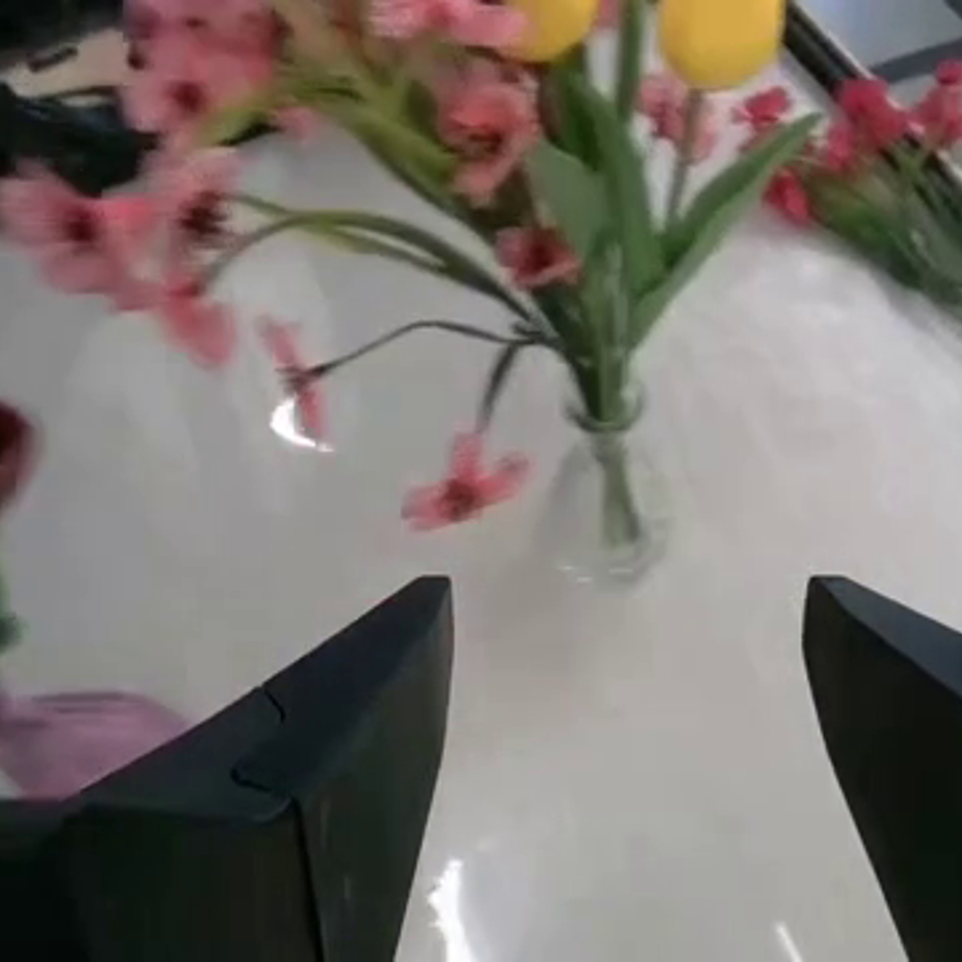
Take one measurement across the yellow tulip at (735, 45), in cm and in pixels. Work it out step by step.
Real size ≈ 3.1 cm
Edges: (661, 45), (778, 45)
Apparent size = 778 - 661 = 117 px
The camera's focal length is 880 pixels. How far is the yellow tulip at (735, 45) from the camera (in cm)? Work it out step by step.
Depth = focal length * real size / apparent size = 880 * 3.1 / 117 = 23.3 cm
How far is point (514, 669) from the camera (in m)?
0.470
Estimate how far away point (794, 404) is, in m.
0.541
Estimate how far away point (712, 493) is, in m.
0.514
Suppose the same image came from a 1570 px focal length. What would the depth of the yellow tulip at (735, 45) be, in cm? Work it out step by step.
Depth = focal length * real size / apparent size = 1570 * 3.1 / 117 = 41.6 cm
